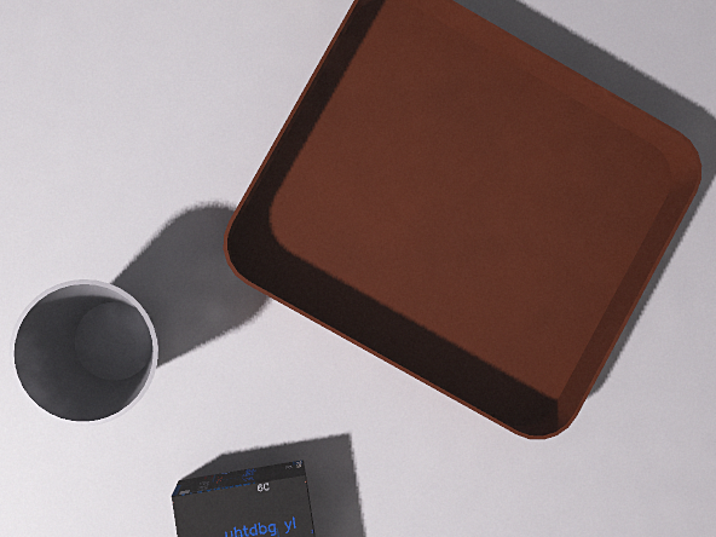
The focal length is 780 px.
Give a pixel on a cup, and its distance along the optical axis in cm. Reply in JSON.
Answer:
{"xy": [84, 352], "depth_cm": 57.0}

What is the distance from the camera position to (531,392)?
1.990 feet

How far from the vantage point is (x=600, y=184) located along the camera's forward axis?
0.61 meters

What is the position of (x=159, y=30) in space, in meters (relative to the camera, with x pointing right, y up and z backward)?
(-0.150, 0.180, -0.583)

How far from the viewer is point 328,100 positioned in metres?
0.59

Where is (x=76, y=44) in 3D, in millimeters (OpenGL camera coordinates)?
(-211, 169, -576)

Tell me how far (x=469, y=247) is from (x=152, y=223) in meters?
0.24

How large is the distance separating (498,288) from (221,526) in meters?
0.27

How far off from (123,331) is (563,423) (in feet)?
1.08

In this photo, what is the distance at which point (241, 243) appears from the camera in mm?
584

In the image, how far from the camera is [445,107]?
0.60 m

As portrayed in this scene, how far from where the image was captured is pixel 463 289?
602 millimetres

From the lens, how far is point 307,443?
591 mm

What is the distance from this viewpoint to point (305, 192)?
59.0 cm

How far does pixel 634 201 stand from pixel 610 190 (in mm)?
21

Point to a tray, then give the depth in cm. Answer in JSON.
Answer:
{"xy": [463, 207], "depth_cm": 60.3}
